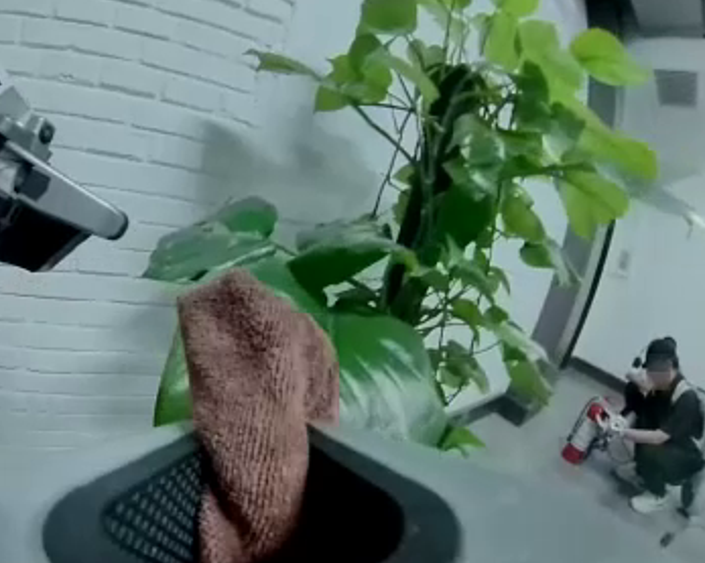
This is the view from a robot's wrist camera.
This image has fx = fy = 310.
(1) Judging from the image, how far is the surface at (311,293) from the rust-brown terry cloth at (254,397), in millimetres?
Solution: Estimated: 221 millimetres.
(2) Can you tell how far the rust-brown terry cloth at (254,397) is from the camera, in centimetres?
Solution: That's 7.9 centimetres.
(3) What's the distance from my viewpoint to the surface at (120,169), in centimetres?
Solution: Estimated at 46.5 centimetres.
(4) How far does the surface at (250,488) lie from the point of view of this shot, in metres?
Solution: Around 0.070 metres.
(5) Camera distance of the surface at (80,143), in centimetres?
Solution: It's 39.7 centimetres away.
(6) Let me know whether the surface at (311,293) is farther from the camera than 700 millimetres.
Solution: No.
